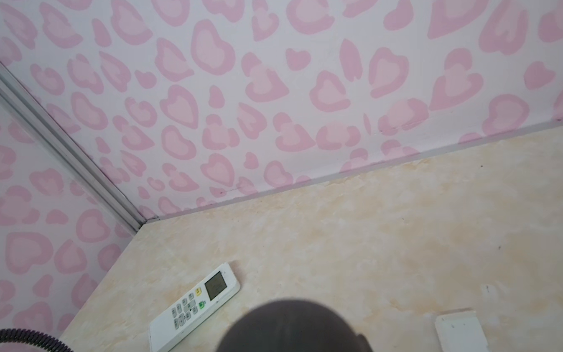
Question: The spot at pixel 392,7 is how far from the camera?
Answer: 36.4 centimeters.

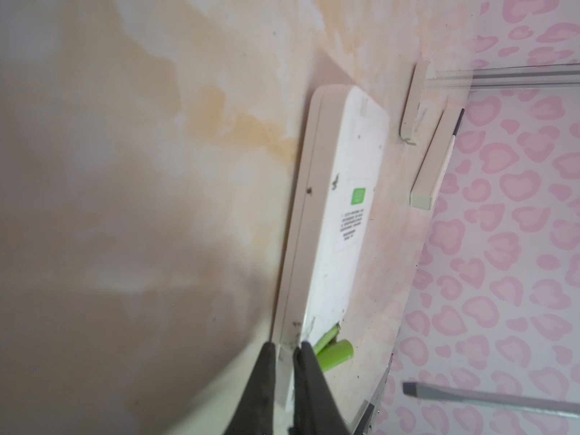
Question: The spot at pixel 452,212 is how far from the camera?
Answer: 66.0 centimeters.

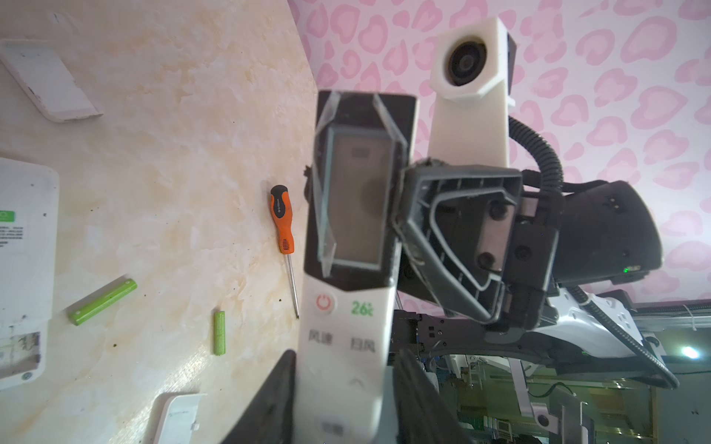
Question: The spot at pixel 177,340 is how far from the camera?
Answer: 24.8 centimeters.

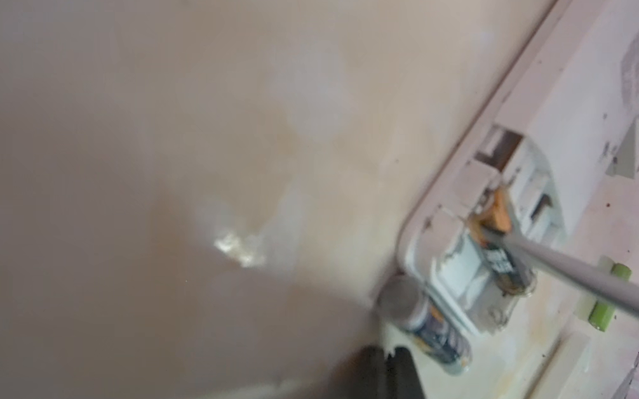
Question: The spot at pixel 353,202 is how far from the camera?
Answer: 7.8 centimeters.

